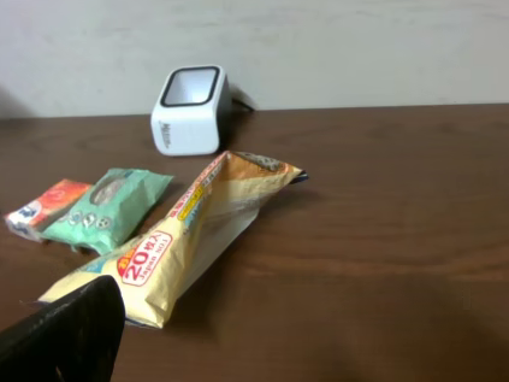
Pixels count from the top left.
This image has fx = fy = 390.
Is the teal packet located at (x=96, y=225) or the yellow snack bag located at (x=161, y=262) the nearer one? The yellow snack bag is nearer.
